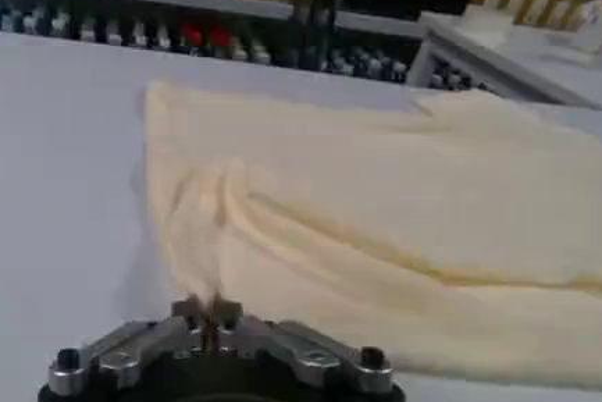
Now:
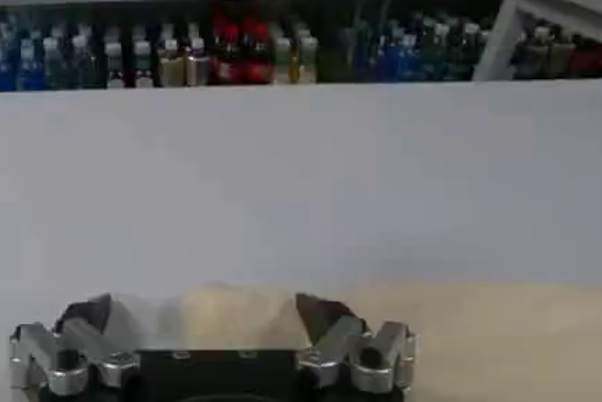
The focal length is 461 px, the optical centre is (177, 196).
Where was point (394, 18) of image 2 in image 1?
[336, 48]
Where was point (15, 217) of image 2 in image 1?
[12, 107]
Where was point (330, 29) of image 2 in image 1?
[282, 50]
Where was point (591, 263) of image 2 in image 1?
[399, 181]
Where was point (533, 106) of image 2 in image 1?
[401, 101]
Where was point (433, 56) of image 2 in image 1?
hidden
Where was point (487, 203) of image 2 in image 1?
[347, 146]
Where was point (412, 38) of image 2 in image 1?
[350, 67]
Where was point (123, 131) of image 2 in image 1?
[96, 71]
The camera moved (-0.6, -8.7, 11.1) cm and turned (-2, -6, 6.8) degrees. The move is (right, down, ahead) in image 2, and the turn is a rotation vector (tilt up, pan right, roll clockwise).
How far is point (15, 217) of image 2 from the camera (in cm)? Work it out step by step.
In image 1: (12, 107)
Lens distortion: small
Without the rotation = (12, 107) rotated by (2, 6, -6.8) degrees = (54, 110)
Parallax in y = 110 - 217 = -107 px
Pixels from centre = 110 - 196 = -86 px
Depth = (focal length × move down - pixels from centre × move ahead) / parallax = (461 × (-8.7) - (-86) × 11.1) / (-107) = (-4010.7 - (-954.6)) / (-107) = -3056.1 / (-107) = 28.6 cm
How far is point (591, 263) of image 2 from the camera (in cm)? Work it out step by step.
In image 1: (399, 181)
Lens distortion: small
Without the rotation = (399, 181) rotated by (2, 6, -6.8) degrees = (458, 133)
Parallax in x = 458 - 591 = -133 px
Pixels from centre = 458 - 177 = 281 px
Depth = (focal length × move right - pixels from centre × move ahead) / parallax = (461 × (-0.6) - 281 × 11.1) / (-133) = (-276.6 - 3119.1) / (-133) = -3395.7 / (-133) = 25.5 cm
